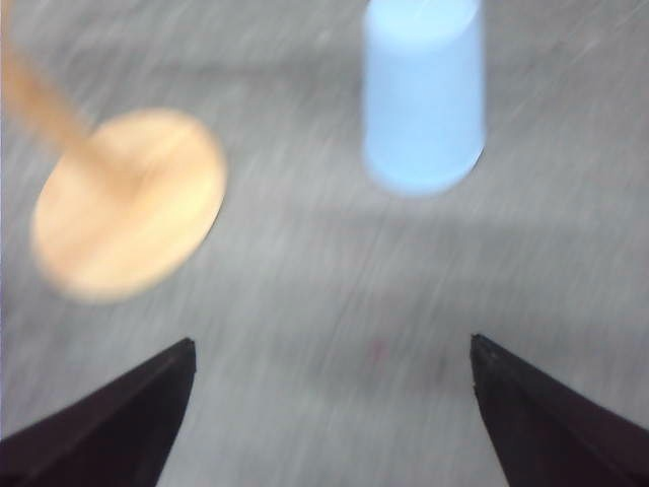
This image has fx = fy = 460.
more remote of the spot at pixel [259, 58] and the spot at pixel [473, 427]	spot at pixel [259, 58]
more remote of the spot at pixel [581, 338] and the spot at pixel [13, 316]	spot at pixel [13, 316]
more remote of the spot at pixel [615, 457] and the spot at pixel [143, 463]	spot at pixel [143, 463]
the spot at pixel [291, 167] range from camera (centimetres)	34.2
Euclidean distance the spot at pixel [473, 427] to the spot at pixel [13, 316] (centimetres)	31.7
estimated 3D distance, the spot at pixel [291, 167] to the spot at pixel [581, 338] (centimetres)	21.8
